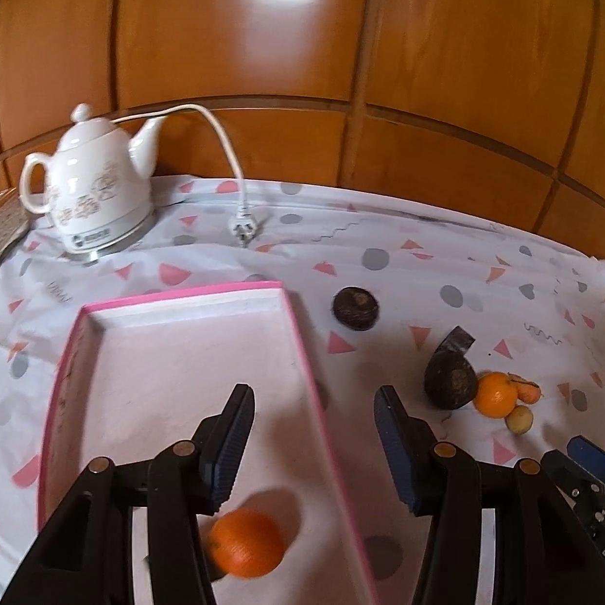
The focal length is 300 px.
If the orange @ (494, 399) were nudged slightly to the left in the image, would the gap between it and the white electric kettle @ (97, 174) in the photo shrink? Format: JSON
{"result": "yes"}

In a coordinate system for this image where y increases upward, would the white electric kettle @ (97, 174) get a higher y value than the orange @ (494, 399)? Format: JSON
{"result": "yes"}

Suppose the dark round beet @ (354, 307) and the orange @ (494, 399) switched positions. On which side of the orange @ (494, 399) would the dark round beet @ (354, 307) then be, right or left? Format: JSON
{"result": "right"}

When a scanner sweeps this picture from top to bottom, does it reach the dark round beet @ (354, 307) later than the white electric kettle @ (97, 174)? Format: JSON
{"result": "yes"}

